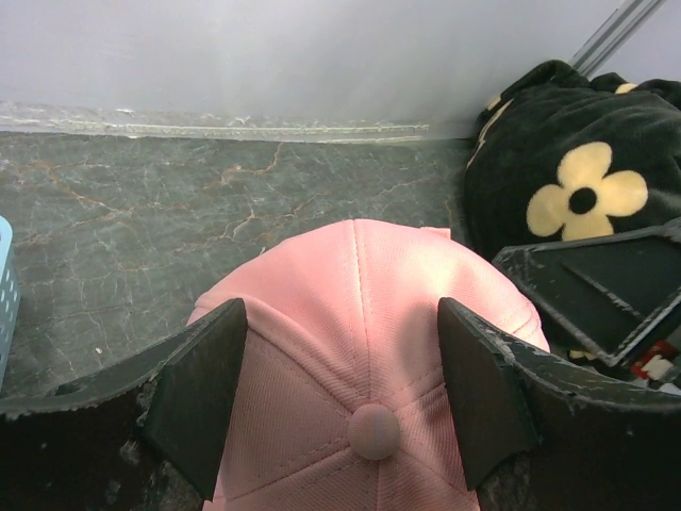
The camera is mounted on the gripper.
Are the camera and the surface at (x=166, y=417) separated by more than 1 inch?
Yes.
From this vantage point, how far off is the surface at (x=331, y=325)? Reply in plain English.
Relative to the camera, the surface at (x=331, y=325) sits at a depth of 5.6 inches.
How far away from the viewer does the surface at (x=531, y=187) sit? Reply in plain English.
The surface at (x=531, y=187) lies at roughly 16.8 inches from the camera.
